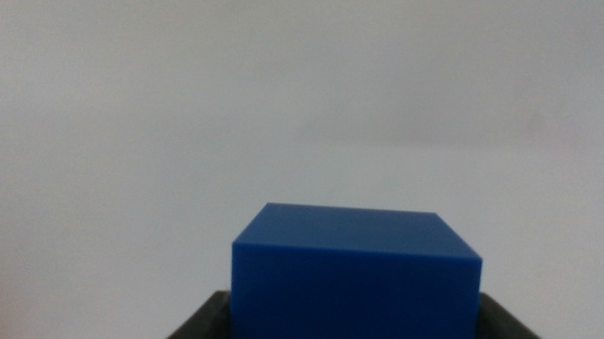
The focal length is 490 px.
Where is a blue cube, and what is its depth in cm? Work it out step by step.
Position in the image: (356, 278)
Edge pixels: (231, 298), (477, 298)
Size in the image = 477 - 231 = 246 px
True size ≈ 5.4 cm
Distance = focal length · true size / size in the image = 490 · 5.4 / 246 = 10.8 cm
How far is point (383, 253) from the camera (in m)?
0.11
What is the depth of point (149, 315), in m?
0.25
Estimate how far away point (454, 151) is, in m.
0.24
